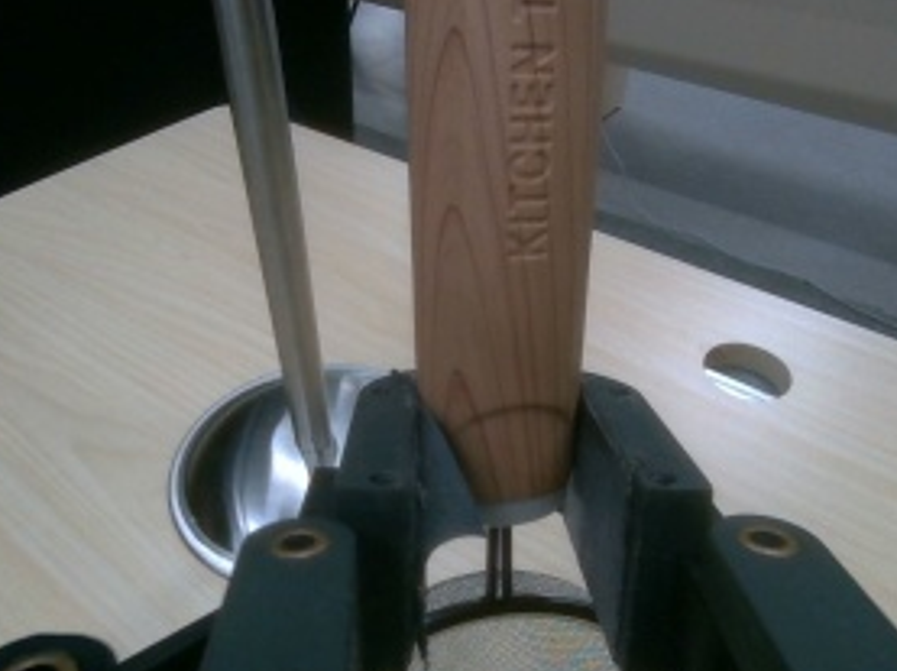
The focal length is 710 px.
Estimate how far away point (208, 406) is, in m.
0.392
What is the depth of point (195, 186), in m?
0.565
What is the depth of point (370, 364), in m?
0.413
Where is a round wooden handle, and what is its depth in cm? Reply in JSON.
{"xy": [503, 50], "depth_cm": 7.9}
